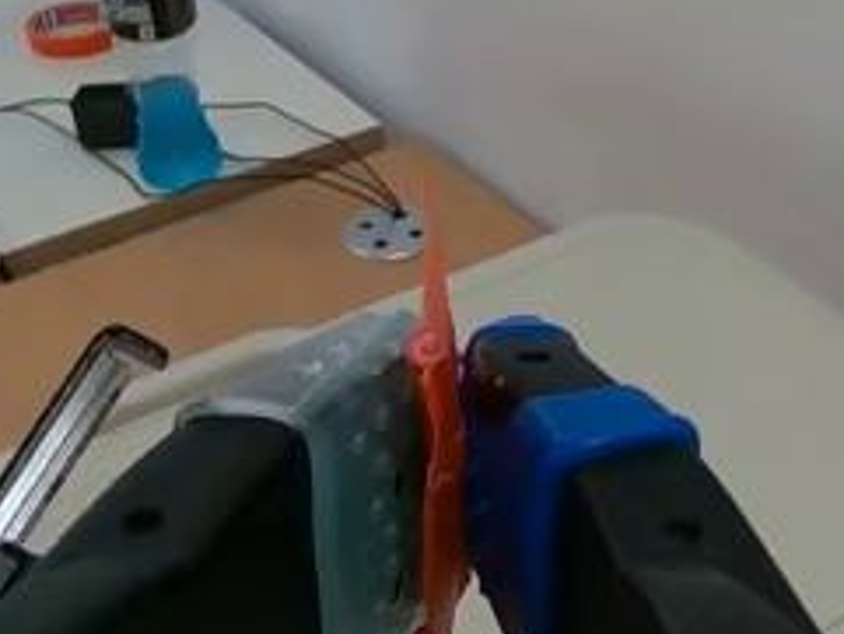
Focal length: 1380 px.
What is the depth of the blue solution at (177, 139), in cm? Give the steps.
Real size ≈ 9.1 cm
Opposite edges: (175, 77), (180, 189)
Size in the image = sqrt((180 - 175)^2 + (189 - 77)^2) = 112 px
Depth = focal length * real size / size in the image = 1380 * 9.1 / 112 = 112.1 cm
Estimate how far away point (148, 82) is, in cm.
110.7
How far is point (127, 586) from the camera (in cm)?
8.3
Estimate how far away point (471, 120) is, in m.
1.136
